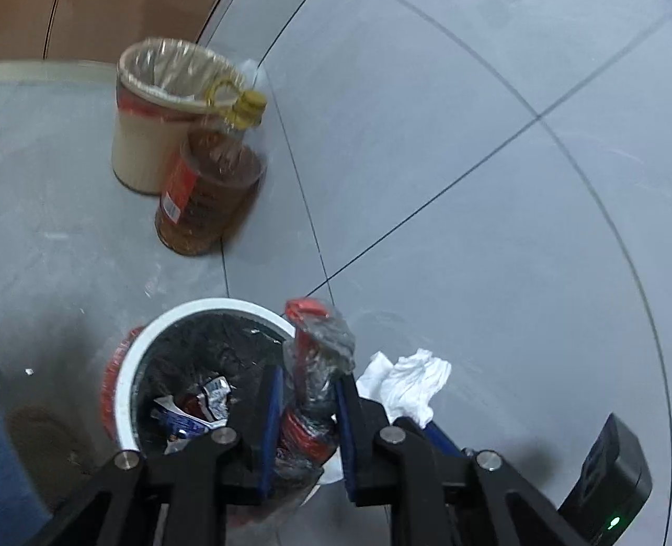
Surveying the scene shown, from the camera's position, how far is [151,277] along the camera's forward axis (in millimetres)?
551

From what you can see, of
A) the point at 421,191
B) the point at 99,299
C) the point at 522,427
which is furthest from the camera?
the point at 99,299

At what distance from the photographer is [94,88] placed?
0.632 metres

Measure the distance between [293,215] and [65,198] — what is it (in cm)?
50.7

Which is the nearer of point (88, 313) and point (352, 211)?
point (352, 211)

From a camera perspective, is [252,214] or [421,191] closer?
[421,191]

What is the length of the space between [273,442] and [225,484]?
0.022 meters

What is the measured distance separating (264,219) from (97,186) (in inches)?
16.04

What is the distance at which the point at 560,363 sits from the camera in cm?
18.6

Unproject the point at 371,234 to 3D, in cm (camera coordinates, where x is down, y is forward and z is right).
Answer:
(-4.2, 34.8, 3.9)

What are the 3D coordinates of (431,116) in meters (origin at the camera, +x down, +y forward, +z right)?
(-0.158, 0.289, 0.099)

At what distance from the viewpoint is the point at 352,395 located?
0.319ft

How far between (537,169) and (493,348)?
0.481 ft

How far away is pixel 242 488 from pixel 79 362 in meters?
0.531

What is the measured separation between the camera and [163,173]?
0.560 m

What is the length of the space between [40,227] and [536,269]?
76.6cm

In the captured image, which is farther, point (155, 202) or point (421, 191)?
point (155, 202)

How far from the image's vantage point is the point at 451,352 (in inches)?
10.31

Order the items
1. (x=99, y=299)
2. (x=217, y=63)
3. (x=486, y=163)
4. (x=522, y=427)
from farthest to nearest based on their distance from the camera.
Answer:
(x=217, y=63) → (x=99, y=299) → (x=486, y=163) → (x=522, y=427)

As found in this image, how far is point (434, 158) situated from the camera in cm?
28.6

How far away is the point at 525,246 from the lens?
0.217m

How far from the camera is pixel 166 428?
0.349m

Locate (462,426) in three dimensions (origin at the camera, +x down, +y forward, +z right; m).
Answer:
(0.131, 0.241, 0.113)
